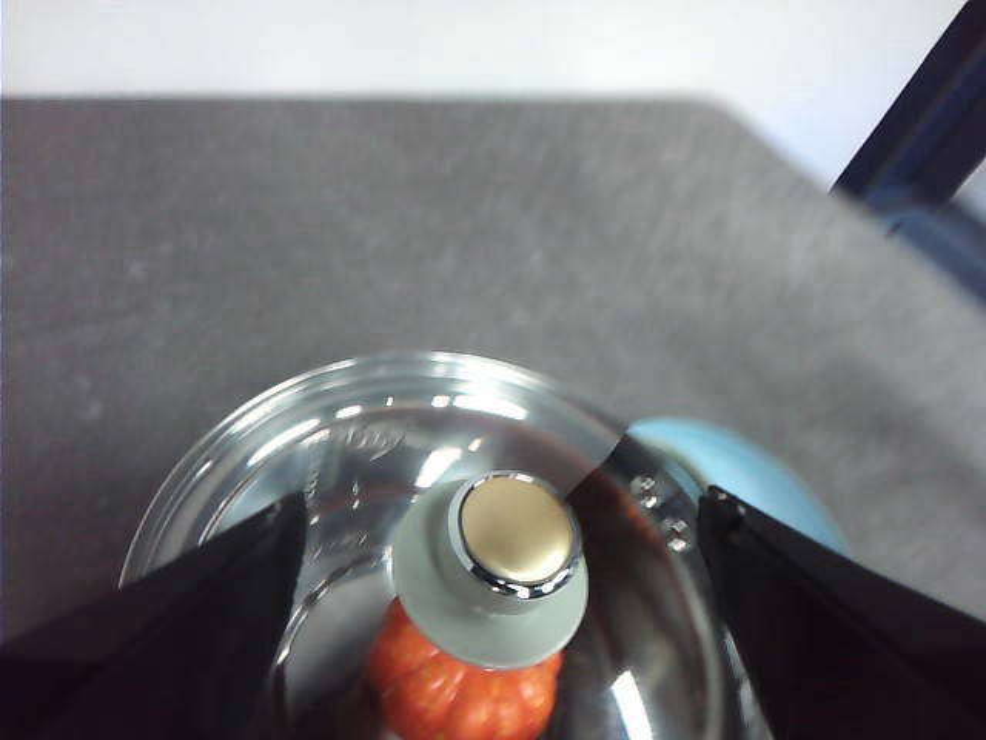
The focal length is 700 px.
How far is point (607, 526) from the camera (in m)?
0.332
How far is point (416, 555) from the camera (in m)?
0.235
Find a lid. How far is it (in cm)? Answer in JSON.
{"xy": [449, 511], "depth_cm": 22.6}
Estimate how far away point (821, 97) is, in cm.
115.0
